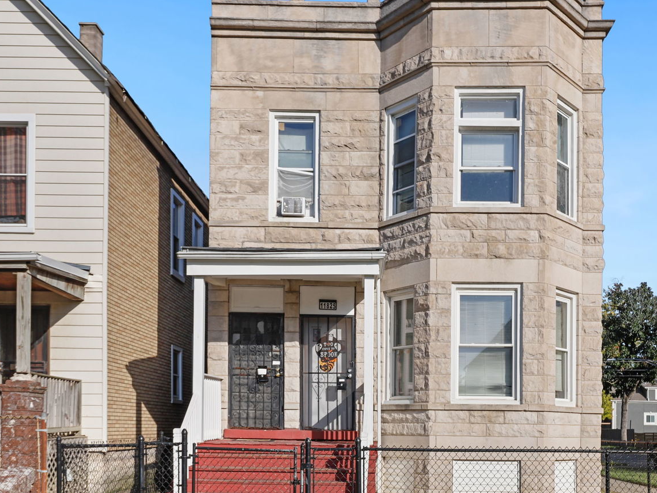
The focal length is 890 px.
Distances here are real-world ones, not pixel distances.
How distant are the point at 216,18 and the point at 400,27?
3274mm

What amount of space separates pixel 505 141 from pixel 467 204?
1.25 meters

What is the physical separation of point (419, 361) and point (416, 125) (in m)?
4.00

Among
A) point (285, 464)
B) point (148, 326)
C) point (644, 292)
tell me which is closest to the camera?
point (285, 464)

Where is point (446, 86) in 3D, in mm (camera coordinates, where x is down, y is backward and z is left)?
(-2670, -14698, -1970)

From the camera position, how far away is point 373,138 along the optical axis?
1572 cm

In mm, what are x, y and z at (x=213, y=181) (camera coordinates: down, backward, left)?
(-1151, -15722, 2019)

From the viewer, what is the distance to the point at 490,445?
1382cm

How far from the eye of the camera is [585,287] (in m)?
15.3

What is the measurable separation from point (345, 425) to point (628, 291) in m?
43.1

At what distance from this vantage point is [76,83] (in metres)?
15.7

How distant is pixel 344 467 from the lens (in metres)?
12.8

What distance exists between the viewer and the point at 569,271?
14.9 meters

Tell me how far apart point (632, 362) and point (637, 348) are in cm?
130

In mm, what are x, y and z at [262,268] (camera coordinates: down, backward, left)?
(343, -14037, 1032)

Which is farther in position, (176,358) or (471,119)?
(176,358)

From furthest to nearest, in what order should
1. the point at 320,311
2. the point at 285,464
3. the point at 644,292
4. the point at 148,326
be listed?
the point at 644,292 > the point at 148,326 > the point at 320,311 > the point at 285,464

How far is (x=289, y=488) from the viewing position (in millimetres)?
12419

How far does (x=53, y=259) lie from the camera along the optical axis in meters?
14.9

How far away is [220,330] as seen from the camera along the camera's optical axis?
1543 centimetres

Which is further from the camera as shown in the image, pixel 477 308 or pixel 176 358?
pixel 176 358

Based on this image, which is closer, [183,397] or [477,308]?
[477,308]

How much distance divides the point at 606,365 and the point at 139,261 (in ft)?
135
